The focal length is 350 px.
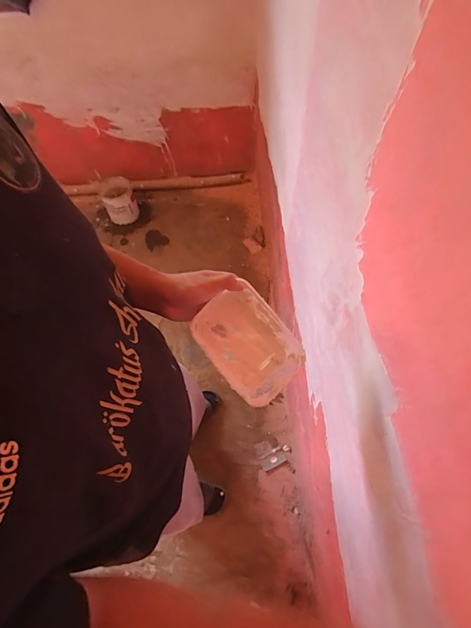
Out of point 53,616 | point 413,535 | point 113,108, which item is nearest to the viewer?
point 53,616

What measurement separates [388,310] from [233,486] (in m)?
1.20

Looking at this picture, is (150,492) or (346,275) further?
(346,275)

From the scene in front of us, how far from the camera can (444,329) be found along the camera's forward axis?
318 mm

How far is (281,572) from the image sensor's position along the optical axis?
1.17m

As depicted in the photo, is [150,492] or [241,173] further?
[241,173]

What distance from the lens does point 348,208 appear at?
58.5 centimetres

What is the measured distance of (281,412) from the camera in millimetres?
1525

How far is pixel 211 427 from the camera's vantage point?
1.50m

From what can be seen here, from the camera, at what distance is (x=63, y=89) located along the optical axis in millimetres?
2070

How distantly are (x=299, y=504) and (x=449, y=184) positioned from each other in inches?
53.18

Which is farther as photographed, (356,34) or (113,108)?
(113,108)

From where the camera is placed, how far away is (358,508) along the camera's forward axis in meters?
0.59

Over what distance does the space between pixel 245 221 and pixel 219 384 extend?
3.578 ft

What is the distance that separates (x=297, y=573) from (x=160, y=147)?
93.97 inches

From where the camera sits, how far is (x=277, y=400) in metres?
1.54

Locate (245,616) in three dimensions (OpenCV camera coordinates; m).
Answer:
(0.033, 0.980, 1.061)

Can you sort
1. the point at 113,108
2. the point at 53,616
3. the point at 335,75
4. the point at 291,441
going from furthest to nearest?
the point at 113,108 → the point at 291,441 → the point at 335,75 → the point at 53,616

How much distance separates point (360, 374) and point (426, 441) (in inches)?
8.07

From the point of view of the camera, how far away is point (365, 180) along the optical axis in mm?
492

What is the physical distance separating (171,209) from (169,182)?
20.3 cm

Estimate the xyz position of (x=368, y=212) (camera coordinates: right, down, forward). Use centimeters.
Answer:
(18.3, -13.7, 48.7)

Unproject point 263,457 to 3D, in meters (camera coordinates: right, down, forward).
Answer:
(0.118, 0.609, 1.435)
